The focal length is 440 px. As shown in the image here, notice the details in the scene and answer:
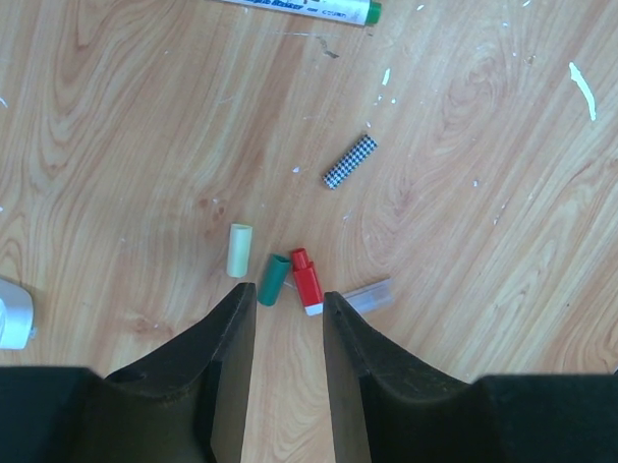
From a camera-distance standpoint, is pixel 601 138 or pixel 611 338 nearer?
pixel 601 138

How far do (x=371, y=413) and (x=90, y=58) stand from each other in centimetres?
25.5

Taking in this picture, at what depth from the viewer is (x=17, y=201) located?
0.851 ft

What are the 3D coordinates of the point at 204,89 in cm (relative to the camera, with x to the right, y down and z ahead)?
(-5.9, -8.0, 24.4)

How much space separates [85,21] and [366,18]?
152 mm

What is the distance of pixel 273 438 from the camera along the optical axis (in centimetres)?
29.8

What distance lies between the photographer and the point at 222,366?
0.08m

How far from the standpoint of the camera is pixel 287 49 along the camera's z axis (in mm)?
239

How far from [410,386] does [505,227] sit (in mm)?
218

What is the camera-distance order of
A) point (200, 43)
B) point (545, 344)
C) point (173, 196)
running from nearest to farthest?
point (200, 43), point (173, 196), point (545, 344)

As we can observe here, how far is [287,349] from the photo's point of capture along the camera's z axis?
0.924 ft

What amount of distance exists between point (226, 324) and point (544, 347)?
0.25 meters

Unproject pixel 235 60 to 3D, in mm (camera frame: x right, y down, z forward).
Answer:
(-41, -94, 241)

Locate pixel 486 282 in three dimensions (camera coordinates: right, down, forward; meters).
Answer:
(0.107, 0.031, 0.270)

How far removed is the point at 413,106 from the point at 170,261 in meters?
0.17

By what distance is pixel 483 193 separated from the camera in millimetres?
258

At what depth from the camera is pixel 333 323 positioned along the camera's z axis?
11.0cm

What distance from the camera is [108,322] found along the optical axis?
278mm

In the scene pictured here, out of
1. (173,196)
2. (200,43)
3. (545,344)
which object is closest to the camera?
(200,43)

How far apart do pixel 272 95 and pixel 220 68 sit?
0.105 feet

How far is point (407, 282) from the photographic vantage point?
10.65 inches

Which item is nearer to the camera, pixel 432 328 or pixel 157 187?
pixel 157 187

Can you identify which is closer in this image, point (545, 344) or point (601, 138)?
point (601, 138)
